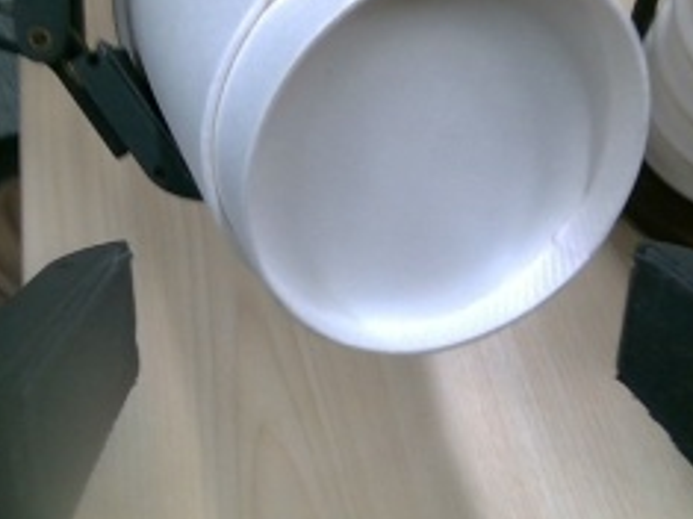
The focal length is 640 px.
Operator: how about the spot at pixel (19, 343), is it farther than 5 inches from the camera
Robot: no
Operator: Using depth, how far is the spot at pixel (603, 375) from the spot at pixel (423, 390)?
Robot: 2.1 inches
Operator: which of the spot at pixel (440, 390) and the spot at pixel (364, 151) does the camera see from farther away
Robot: the spot at pixel (440, 390)
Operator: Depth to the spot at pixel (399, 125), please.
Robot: 3.4 inches
